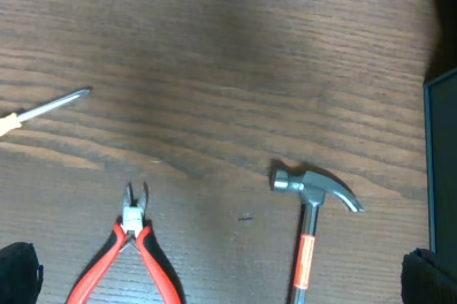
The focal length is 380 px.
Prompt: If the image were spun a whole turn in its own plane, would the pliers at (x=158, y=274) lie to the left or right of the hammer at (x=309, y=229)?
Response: left

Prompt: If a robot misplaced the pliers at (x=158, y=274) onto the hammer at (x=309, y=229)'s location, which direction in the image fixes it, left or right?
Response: left

